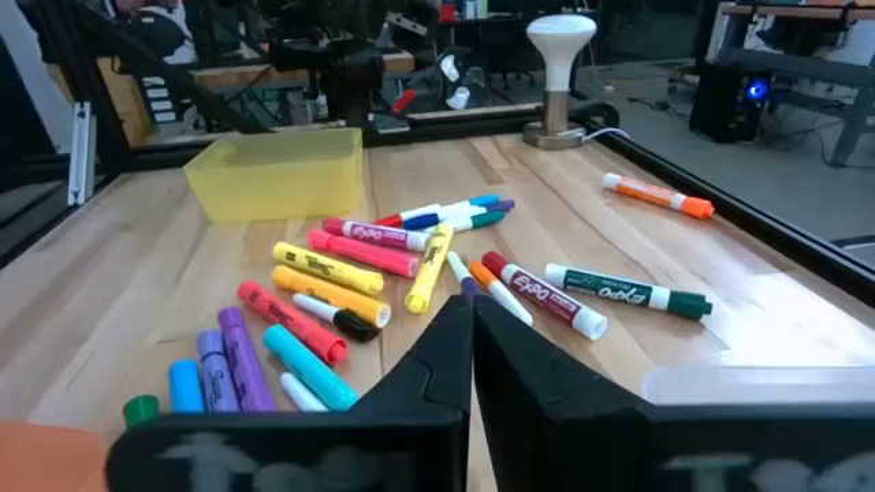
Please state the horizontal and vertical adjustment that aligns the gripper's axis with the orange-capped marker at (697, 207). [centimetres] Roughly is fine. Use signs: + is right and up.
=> [26, -7]
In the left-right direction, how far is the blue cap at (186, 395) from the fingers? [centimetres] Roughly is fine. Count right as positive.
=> -16
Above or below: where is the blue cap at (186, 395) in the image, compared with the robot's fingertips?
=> below
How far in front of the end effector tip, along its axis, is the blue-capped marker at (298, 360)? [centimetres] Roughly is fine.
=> 15
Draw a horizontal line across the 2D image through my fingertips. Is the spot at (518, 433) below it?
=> yes
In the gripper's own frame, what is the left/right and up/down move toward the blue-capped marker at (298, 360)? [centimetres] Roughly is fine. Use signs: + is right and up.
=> [-10, -12]
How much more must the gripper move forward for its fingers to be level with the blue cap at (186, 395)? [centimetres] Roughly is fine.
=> 12
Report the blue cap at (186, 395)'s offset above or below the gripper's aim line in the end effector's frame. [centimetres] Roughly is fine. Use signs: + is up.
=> -12
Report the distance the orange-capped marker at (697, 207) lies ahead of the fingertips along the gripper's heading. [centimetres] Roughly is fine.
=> 34
